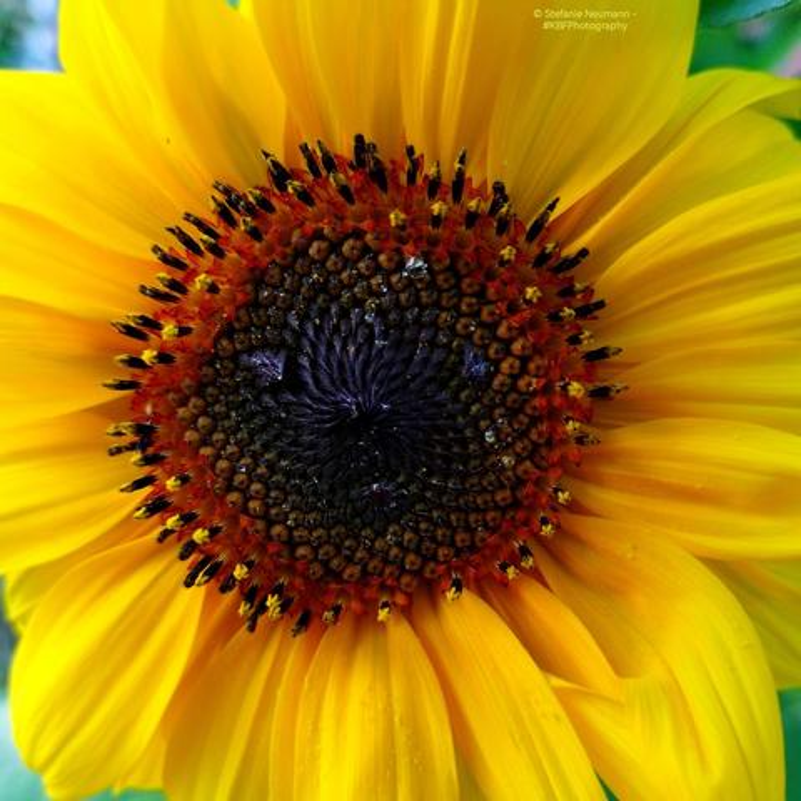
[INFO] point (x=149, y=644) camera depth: 20.5 centimetres
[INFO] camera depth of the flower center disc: 19.9 centimetres
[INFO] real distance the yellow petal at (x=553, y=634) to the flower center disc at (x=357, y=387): 3.7 centimetres
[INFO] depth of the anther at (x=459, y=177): 20.1 centimetres
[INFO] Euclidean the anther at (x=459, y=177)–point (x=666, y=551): 4.9 centimetres
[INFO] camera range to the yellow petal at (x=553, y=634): 20.4 centimetres
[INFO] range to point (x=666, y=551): 19.8 centimetres
